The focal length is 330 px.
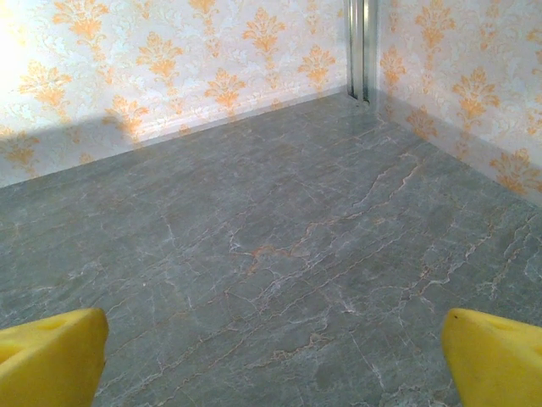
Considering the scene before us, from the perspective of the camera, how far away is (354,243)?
24.7 centimetres

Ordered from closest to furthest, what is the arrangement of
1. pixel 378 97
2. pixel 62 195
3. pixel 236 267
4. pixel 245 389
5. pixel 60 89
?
pixel 245 389
pixel 236 267
pixel 62 195
pixel 60 89
pixel 378 97

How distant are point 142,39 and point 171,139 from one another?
5.00 inches

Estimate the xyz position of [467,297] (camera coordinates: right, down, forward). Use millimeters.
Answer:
(116, 58, 198)

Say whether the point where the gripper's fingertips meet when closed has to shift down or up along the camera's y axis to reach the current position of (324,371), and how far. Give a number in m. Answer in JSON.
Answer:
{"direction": "down", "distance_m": 0.056}

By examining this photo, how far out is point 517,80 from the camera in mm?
297

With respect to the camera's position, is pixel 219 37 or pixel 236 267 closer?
pixel 236 267

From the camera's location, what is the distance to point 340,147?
364 mm

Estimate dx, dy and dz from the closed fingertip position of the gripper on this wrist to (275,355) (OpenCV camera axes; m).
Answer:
(0.000, 0.053, 0.094)

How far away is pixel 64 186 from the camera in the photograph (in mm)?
390

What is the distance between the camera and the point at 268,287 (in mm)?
226

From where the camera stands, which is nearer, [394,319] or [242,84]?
[394,319]

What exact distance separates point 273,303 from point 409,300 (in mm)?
84

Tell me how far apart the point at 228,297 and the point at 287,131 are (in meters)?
0.246

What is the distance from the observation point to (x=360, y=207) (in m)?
0.279

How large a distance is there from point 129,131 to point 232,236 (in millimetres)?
282

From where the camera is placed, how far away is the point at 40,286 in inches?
10.28

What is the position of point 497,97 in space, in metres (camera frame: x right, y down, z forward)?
(0.218, -0.101, 0.321)

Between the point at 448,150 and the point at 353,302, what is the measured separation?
286 millimetres

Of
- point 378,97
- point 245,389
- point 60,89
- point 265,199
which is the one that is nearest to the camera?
point 245,389

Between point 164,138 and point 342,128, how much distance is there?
246 millimetres

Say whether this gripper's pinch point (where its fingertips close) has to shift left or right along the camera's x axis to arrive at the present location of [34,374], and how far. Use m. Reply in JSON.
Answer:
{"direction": "left", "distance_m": 0.050}

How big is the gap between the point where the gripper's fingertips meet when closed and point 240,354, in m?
0.113

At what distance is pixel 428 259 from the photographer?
0.225 metres

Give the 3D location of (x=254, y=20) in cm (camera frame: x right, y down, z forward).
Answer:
(-2.7, -24.0, 44.0)

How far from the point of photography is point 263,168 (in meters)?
0.352
